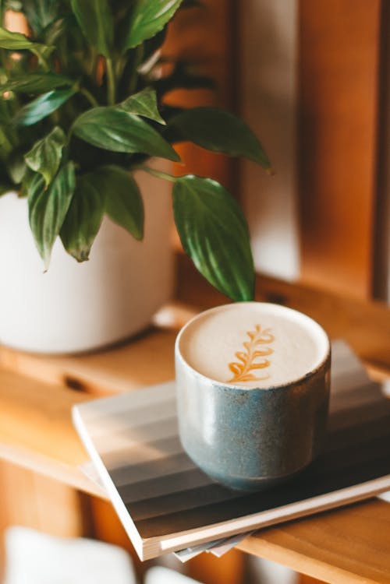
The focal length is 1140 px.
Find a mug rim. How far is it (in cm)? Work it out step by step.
Location: (240, 388)
Edges: (175, 347), (329, 358)
Size in the image = √((329 − 175)² + (358 − 347)²) = 154 px
Actual size ≈ 8.3 cm
Distance from the camera = focal length × actual size / size in the image = 1140 × 8.3 / 154 = 61.4 cm
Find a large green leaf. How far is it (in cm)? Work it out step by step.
Location: (214, 234)
Edges: (186, 177), (246, 300)
Size in the image = √((246 − 186)² + (300 − 177)²) = 137 px
Actual size ≈ 8.2 cm
Distance from the camera = focal length × actual size / size in the image = 1140 × 8.2 / 137 = 68.2 cm
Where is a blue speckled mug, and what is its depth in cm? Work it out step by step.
Location: (253, 392)
Edges: (251, 489), (253, 302)
Size in the image = √((253 − 251)² + (489 − 302)²) = 187 px
Actual size ≈ 10.3 cm
Distance from the camera = focal length × actual size / size in the image = 1140 × 10.3 / 187 = 62.8 cm
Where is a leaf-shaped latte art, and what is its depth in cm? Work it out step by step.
Location: (253, 357)
Edges: (239, 381), (267, 328)
Size in the image = √((267 − 239)² + (381 − 328)²) = 60 px
Actual size ≈ 3.3 cm
Distance from the camera = focal length × actual size / size in the image = 1140 × 3.3 / 60 = 62.7 cm
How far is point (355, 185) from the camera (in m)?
0.91
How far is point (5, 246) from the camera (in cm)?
73.5
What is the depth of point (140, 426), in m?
0.71
